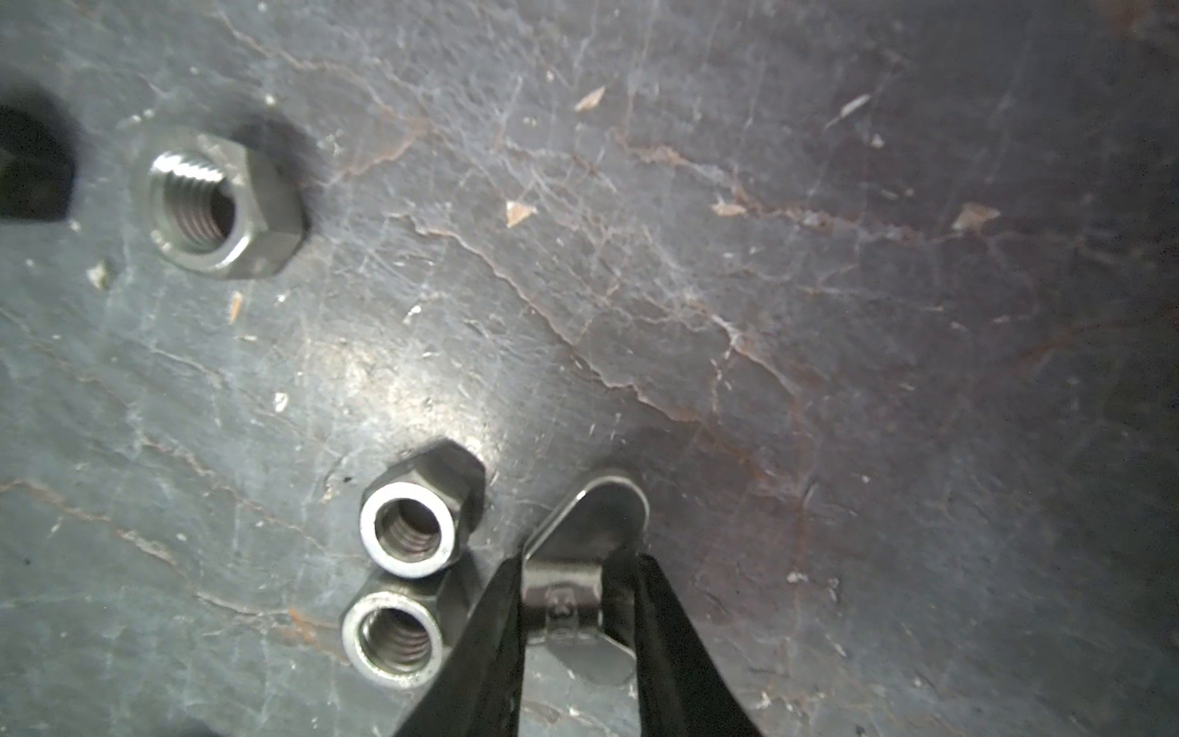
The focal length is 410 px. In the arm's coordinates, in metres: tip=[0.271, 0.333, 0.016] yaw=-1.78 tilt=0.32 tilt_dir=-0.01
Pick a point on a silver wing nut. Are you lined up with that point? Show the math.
Silver wing nut: pixel (560, 599)
Where the gripper would land: (575, 588)
Gap right in the picture ~ -0.002 m
Gap up in the picture ~ 0.006 m, after correcting for the viewing angle (in raw pixels, the point is below the landing spot)
Picture right, in the arm's axes = (cos(yaw), sin(yaw)) = (cos(-1.78), sin(-1.78)) = (-0.208, -0.978)
Picture up, in the arm's axes = (-sin(yaw), cos(yaw)) = (0.978, -0.208)
Move = gap right * picture right + gap up * picture up = -0.002 * (-0.208, -0.978) + 0.006 * (0.978, -0.208) = (0.006, 0.001) m
Target = tip + move = (0.271, 0.333) + (0.006, 0.001) = (0.277, 0.334) m
Distance to move = sqrt(0.006**2 + 0.001**2) = 0.006 m
Lined up (within 0.02 m)? 0.006 < 0.02, so yes
